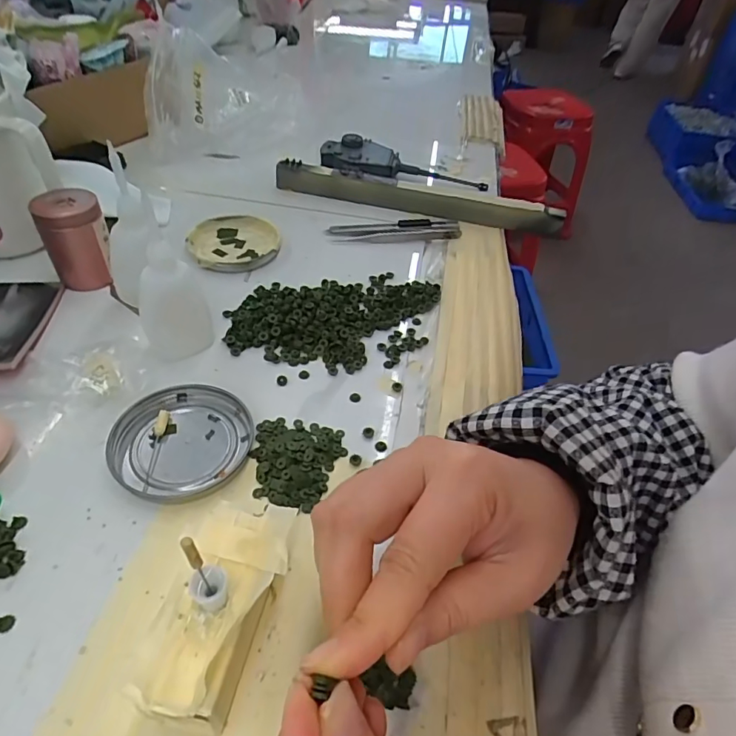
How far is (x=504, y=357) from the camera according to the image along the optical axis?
0.37 metres

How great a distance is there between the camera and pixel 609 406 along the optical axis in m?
0.30

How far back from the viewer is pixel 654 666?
0.22 meters

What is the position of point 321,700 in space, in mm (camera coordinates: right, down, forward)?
(-13, 95, 141)

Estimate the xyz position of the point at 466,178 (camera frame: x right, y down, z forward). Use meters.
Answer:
(0.116, -0.223, 0.581)

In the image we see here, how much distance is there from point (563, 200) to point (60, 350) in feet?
7.08

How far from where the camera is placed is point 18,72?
1.456 feet

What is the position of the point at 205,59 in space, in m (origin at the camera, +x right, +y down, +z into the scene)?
(-0.185, -0.350, 0.562)

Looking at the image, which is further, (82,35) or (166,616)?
(82,35)

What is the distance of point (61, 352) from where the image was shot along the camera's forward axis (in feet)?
1.11

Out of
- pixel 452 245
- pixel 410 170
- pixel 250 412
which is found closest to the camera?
pixel 250 412

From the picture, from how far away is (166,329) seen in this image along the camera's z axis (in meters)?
0.33

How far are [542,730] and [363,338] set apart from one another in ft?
0.86

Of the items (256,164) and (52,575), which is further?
(256,164)

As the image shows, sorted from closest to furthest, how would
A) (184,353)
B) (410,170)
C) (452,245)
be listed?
(184,353) < (452,245) < (410,170)

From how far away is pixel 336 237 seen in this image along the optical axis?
46.8cm

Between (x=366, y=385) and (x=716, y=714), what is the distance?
0.773 ft

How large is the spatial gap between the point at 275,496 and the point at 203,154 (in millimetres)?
467

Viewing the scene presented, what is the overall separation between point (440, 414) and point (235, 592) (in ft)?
0.56

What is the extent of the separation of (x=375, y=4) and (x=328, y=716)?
66.74 inches

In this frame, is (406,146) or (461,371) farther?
(406,146)

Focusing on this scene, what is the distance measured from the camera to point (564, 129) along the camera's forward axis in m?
1.80

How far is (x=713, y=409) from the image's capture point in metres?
0.30
